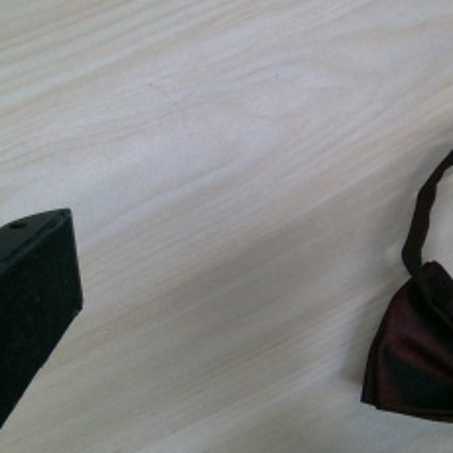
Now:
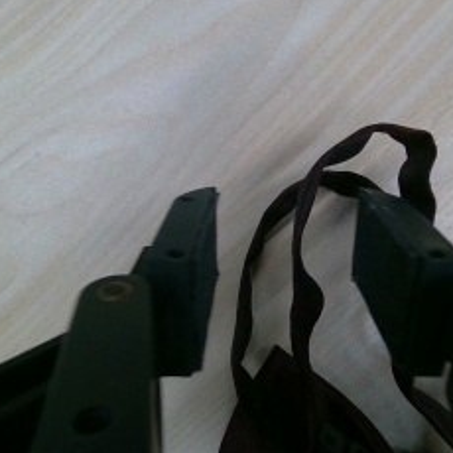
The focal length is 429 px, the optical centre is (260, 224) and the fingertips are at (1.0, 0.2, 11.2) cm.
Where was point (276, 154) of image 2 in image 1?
out of view
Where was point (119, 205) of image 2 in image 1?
[329, 127]
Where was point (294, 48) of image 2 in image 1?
out of view
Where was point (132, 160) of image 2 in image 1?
[346, 98]
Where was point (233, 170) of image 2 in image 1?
[419, 124]
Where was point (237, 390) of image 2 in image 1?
[409, 272]
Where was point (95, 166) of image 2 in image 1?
[317, 94]
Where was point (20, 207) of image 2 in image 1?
[253, 109]
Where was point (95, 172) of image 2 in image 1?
[316, 99]
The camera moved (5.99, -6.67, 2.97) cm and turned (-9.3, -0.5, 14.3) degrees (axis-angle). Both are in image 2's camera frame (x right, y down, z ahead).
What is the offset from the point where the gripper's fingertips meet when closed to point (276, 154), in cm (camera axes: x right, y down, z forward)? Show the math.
Same point in image 1: out of view, so can't triangulate
Estimated depth ≈ 13.5 cm
Right of the camera = (x - centre x) * depth / focal length = (276 - 260) * 13.5 / 429 = 0.5 cm
Down from the camera = (y - centre y) * depth / focal length = (154 - 224) * 13.5 / 429 = -2.2 cm
Offset = (right, down, depth) - fingertips = (0.5, -2.2, 13.5) - (1.0, 0.2, 11.2) = (-0.5, -2.4, 2.3) cm
Between the fingers? no
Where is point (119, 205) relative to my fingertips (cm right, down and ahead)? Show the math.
Same point in image 1: (329, 127)
Lens distortion: small
Corrected for the turn = (329, 127) rotated by (9.3, 0.5, -14.3) degrees = (300, 35)
Disparity in x = 300 - 119 = 181 px
Pixels from centre = 300 - 260 = 40 px
Depth = (focal length * move right - pixels from centre * move ahead) / disparity = (429 * 5.99 - 40 * 2.97) / 181 = (2569.71 - 118.8) / 181 = 2450.91 / 181 = 13.5 cm
Right of the camera = (x - centre x) * depth / focal length = (119 - 260) * 13.5 / 429 = -4.4 cm
Down from the camera = (y - centre y) * depth / focal length = (205 - 224) * 13.5 / 429 = -0.6 cm
Offset = (right, down, depth) - fingertips = (-4.4, -0.6, 13.5) - (1.0, 0.2, 11.2) = (-5.4, -0.8, 2.3) cm
Between the fingers? no
